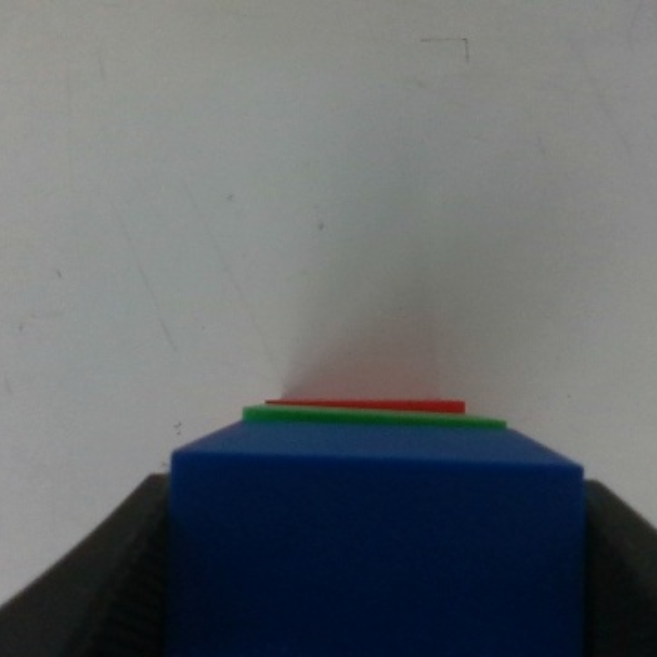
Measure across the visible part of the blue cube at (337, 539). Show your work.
True span ≈ 5.3 cm
Edges: (170, 539), (583, 539)
Span in the image = 583 − 170 = 413 px
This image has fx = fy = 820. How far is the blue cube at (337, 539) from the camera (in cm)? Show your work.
Depth = focal length × true span / span in the image = 820 × 5.3 / 413 = 10.5 cm
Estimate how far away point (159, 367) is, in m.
0.253
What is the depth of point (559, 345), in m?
0.257
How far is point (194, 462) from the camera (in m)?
0.108
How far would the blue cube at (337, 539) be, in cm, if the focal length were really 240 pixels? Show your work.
Depth = focal length × true span / span in the image = 240 × 5.3 / 413 = 3.1 cm
